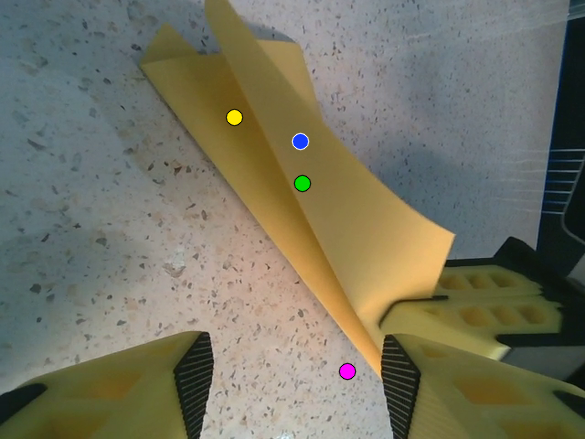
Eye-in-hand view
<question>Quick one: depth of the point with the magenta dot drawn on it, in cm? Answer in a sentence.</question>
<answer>Looking through the camera, the point with the magenta dot drawn on it is about 20.8 cm away.</answer>
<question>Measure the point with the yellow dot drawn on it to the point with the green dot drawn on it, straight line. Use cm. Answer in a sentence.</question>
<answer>The 3D distance between the point with the yellow dot drawn on it and the point with the green dot drawn on it comes to 3.7 cm.</answer>
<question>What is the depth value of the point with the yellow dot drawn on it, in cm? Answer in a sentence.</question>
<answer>Seen from the camera, the point with the yellow dot drawn on it lies at a depth of 12.4 cm.</answer>
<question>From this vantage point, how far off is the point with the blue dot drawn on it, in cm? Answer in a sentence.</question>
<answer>The depth of the point with the blue dot drawn on it is 10.3 cm.</answer>
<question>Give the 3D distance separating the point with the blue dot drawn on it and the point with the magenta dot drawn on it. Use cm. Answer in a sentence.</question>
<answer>The segment joining the point with the blue dot drawn on it and the point with the magenta dot drawn on it has a length of 15.6 cm.</answer>
